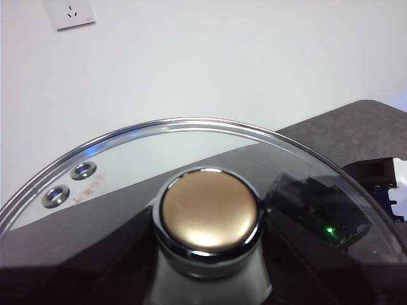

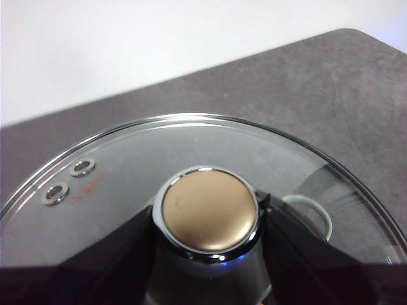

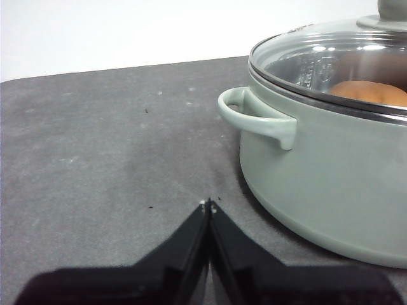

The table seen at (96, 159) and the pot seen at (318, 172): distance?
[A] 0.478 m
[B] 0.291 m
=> [B] 0.291 m
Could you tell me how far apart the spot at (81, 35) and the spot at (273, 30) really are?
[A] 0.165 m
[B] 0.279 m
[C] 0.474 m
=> [C] 0.474 m
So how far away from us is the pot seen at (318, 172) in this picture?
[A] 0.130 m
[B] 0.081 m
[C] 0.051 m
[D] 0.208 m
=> [D] 0.208 m
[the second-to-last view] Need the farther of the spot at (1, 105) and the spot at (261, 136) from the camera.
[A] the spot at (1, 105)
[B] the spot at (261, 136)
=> [A] the spot at (1, 105)
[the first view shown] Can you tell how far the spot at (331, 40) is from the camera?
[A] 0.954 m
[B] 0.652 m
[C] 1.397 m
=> [A] 0.954 m
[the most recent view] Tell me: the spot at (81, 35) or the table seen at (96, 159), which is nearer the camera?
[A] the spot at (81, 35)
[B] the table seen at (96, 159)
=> [B] the table seen at (96, 159)
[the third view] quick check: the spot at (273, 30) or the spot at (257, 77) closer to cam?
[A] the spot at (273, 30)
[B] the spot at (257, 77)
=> [B] the spot at (257, 77)
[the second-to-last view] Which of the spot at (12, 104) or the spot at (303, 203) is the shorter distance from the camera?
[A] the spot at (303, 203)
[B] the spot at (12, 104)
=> [A] the spot at (303, 203)
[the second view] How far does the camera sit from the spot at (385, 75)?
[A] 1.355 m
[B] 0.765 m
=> [B] 0.765 m
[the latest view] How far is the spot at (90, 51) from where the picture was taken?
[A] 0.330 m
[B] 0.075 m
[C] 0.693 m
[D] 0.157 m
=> [C] 0.693 m
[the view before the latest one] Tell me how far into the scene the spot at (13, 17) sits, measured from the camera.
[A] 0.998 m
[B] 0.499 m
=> [B] 0.499 m
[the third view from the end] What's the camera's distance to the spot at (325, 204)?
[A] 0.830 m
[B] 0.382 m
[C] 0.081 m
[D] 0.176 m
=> [D] 0.176 m
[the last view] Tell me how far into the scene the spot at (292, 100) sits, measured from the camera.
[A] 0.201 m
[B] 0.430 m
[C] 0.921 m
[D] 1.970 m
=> [A] 0.201 m
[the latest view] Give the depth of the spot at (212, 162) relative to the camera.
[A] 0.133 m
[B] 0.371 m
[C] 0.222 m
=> [B] 0.371 m
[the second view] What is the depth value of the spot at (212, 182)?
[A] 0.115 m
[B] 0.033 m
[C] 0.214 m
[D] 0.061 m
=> [A] 0.115 m
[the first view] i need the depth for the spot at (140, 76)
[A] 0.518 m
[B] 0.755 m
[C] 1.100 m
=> [B] 0.755 m
